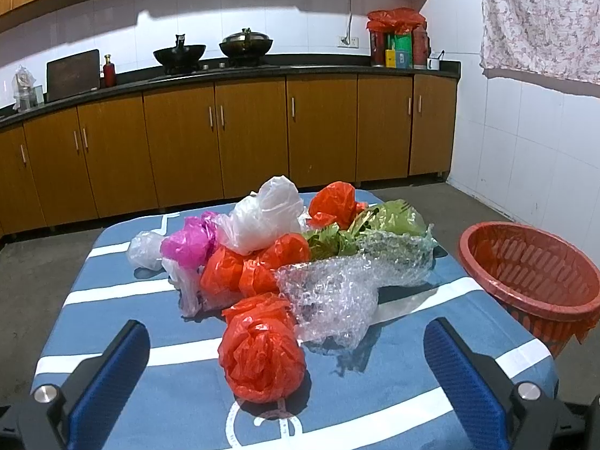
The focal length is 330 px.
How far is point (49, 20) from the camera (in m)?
1.48
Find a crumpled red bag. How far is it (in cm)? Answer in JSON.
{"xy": [264, 354], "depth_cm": 20.5}
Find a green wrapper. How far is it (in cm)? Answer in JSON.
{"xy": [377, 220], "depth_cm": 26.7}
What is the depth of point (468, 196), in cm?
193.8
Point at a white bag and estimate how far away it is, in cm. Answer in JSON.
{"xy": [262, 217], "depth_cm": 25.8}
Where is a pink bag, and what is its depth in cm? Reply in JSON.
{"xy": [189, 244], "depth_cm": 32.3}
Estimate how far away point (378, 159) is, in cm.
194.9
